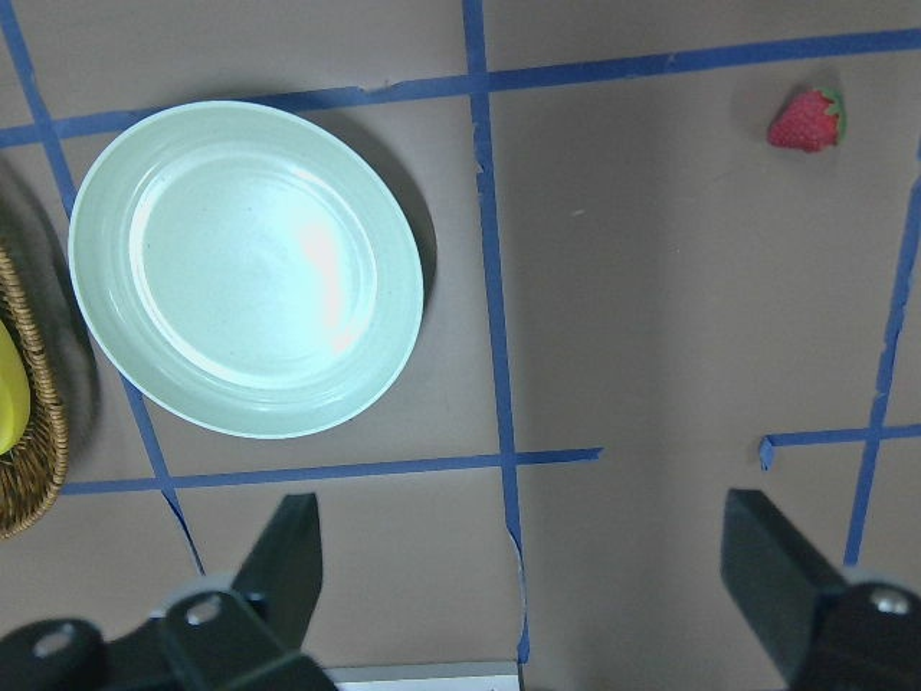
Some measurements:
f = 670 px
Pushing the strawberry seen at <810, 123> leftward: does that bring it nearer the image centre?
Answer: Yes.
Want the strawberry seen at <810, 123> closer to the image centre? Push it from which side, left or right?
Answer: Right.
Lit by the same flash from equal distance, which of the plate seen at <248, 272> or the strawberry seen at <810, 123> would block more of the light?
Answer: The plate.
